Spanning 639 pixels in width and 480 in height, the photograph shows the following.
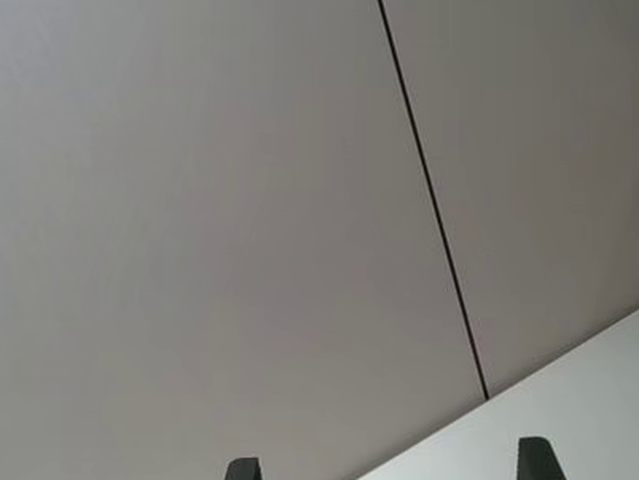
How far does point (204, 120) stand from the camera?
46.5 centimetres

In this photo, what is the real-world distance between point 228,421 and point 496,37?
39.9 centimetres

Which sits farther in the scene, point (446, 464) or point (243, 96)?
point (446, 464)

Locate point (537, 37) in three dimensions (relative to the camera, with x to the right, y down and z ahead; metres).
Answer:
(0.201, -0.186, 0.567)

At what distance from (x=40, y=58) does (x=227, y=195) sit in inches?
5.91

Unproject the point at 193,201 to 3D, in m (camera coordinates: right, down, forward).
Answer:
(-0.091, -0.028, 0.469)

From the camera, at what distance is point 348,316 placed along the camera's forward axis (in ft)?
1.734

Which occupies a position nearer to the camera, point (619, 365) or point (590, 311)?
point (619, 365)

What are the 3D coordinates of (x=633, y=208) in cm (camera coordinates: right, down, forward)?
(33.3, -3.4, 64.1)

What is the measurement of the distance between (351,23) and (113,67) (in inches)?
7.22

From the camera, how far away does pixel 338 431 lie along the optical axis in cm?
53.7

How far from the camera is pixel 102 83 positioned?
43.7 cm

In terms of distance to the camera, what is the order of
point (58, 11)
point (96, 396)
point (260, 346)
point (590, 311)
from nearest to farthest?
1. point (58, 11)
2. point (96, 396)
3. point (260, 346)
4. point (590, 311)

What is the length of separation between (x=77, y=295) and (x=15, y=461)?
0.397ft

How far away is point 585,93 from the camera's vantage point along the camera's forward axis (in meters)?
0.597

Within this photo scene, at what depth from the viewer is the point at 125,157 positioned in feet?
1.469

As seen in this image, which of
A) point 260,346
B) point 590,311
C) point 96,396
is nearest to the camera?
point 96,396

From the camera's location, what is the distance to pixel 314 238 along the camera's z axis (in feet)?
1.669

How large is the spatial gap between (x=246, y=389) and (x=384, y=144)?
229mm

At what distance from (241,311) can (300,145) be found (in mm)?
137

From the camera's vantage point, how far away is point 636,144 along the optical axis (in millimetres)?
631

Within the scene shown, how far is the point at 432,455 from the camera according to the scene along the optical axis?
0.529 meters

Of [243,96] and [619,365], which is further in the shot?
[619,365]
